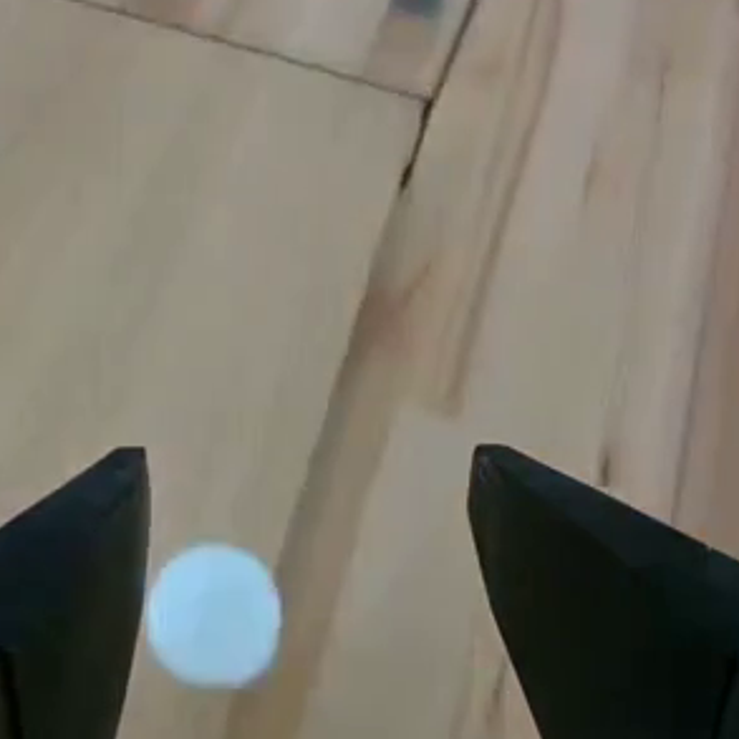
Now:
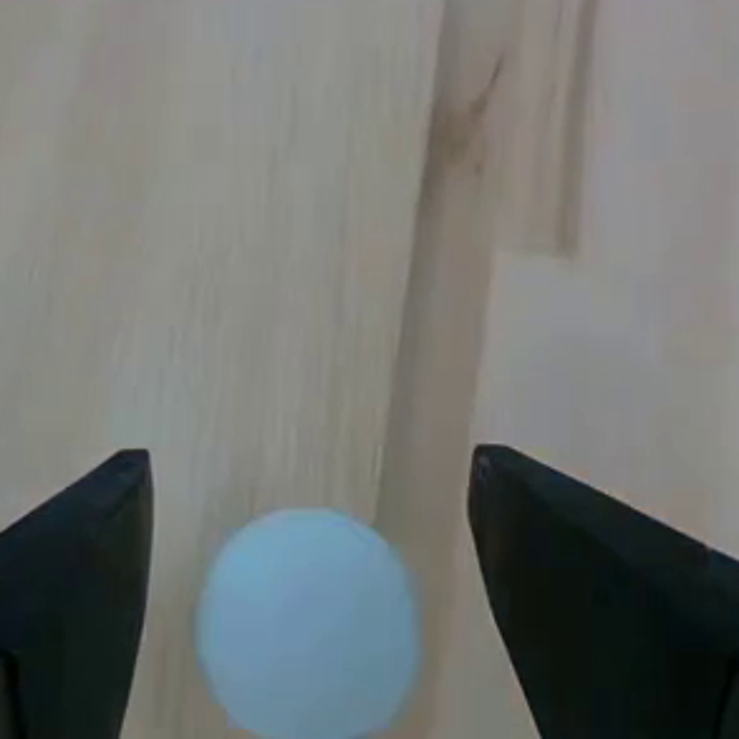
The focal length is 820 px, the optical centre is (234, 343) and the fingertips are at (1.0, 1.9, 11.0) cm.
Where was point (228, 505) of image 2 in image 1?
[168, 550]
